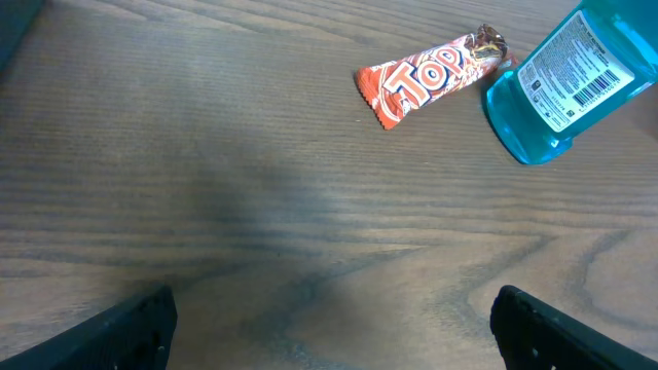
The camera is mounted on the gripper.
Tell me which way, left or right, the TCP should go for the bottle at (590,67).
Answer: right
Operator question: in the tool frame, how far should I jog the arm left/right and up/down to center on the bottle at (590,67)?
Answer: 6.4 inches right / 1.9 inches up
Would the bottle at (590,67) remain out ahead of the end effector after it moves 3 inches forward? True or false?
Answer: true
